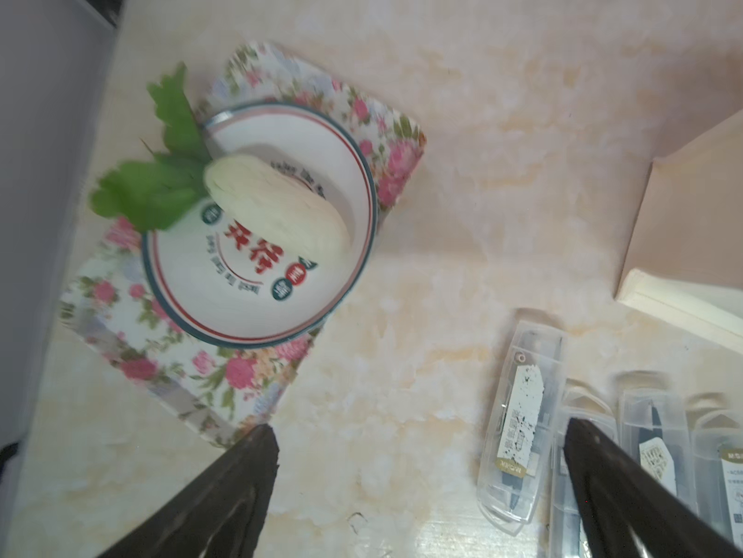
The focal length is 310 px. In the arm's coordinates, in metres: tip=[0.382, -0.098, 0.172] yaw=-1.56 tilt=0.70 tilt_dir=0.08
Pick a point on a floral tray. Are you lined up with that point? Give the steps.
Floral tray: at (237, 377)
Going straight down, the gripper lands at: (429, 382)
Error right in the image ~ -0.159 m
Error up in the image ~ 0.004 m
Image right, in the arm's axes = (cos(yaw), sin(yaw)) = (cos(-1.56), sin(-1.56)) = (0.011, -1.000)
Image up, in the arm's axes = (-sin(yaw), cos(yaw)) = (1.000, 0.011)
Move = error right * image right + error up * image up = -0.159 * (0.011, -1.000) + 0.004 * (1.000, 0.011) = (0.002, 0.159) m
Target = tip + move = (0.382, -0.098) + (0.002, 0.159) = (0.384, 0.061) m
Distance to move = sqrt(0.002**2 + 0.159**2) = 0.159 m
Lined up (within 0.02 m)? 0.159 >= 0.02, so no
